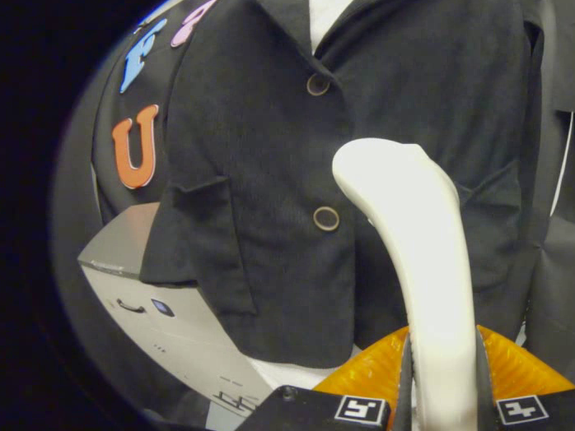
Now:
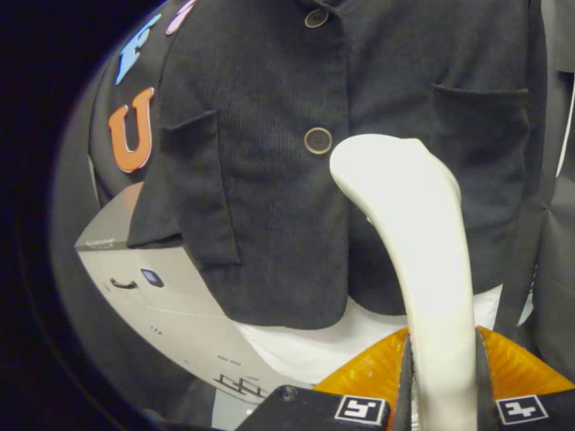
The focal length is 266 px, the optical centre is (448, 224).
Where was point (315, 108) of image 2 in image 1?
[322, 189]
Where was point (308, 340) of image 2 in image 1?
[315, 375]
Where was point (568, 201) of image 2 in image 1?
[561, 241]
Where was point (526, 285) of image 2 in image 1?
[519, 317]
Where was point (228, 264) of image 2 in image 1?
[244, 313]
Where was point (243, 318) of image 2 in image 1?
[254, 355]
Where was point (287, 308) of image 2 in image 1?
[298, 352]
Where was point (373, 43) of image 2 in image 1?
[374, 119]
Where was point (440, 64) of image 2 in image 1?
[438, 142]
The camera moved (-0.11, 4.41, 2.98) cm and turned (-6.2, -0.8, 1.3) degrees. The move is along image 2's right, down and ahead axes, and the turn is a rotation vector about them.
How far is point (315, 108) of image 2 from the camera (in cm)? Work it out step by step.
Match in image 1: (322, 189)
Lens distortion: too large to triangulate
Estimated depth ≈ 15.7 cm
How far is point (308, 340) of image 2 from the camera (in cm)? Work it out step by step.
Match in image 1: (315, 375)
Lens distortion: too large to triangulate
Estimated depth ≈ 24.5 cm
